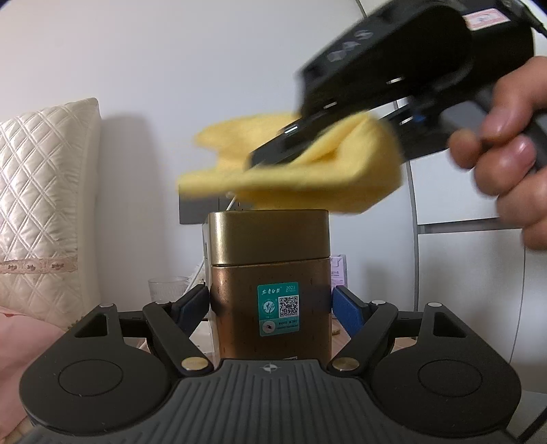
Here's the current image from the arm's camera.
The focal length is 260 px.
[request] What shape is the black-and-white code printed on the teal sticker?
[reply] Square
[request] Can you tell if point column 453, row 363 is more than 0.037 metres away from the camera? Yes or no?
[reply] Yes.
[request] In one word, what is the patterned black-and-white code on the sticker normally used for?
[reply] Scanning
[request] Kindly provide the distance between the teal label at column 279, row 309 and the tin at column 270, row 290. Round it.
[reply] 0.01 metres.
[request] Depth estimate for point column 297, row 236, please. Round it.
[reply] 0.13 metres.
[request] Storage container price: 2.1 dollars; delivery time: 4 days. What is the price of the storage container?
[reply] The storage container costs 2.1 dollars.
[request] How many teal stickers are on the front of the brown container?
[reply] There is one teal sticker on it.
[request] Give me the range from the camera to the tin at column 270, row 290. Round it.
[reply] 0.12 metres.
